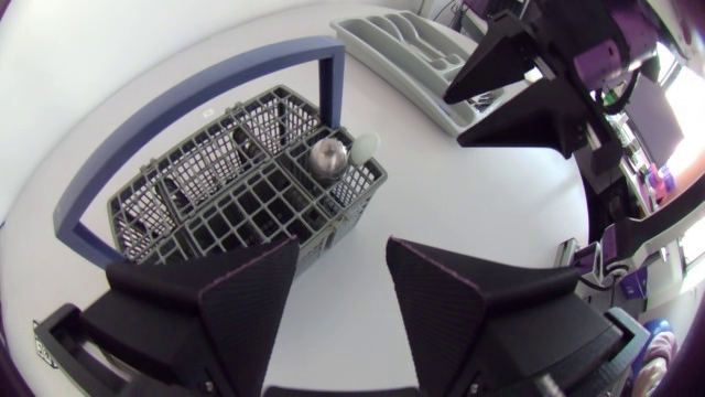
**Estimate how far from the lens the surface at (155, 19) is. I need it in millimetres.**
about 347 millimetres

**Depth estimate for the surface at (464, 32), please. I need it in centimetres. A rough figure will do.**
about 110 centimetres

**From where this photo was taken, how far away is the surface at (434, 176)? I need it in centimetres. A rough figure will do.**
about 36 centimetres

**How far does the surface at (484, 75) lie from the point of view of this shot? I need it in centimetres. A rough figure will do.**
about 16 centimetres

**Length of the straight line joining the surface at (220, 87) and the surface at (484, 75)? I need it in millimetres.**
about 184 millimetres

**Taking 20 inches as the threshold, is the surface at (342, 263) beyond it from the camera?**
no

